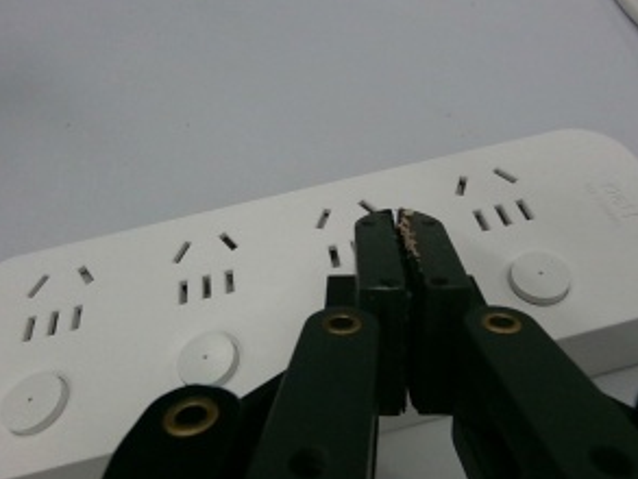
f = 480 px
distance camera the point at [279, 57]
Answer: 0.272 m
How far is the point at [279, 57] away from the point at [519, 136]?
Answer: 0.145 m
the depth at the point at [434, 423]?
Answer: 0.124 m
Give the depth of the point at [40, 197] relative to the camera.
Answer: 0.218 m
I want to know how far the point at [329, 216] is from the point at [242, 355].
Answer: 0.047 m
